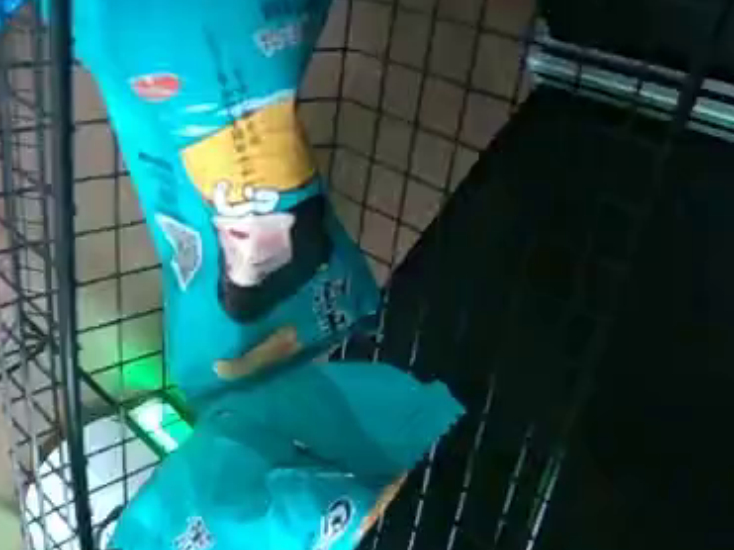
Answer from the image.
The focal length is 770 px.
distance from camera to the cyan chips packet near column 270, row 491? Give it in mm. Roughly is fine. The cyan chips packet near column 270, row 491 has a depth from the camera of 158 mm.
Answer this for the image: the point at column 190, row 163 closer to the camera than the point at column 675, row 517? True or false? True
From this vantage point, how far off is the point at column 705, row 175? Give it in mm. Roughly is fine. The camera is separated from the point at column 705, row 175 by 792 mm.
Tell me if the point at column 58, row 527 is nearer to the camera than 200 mm. True or false? False
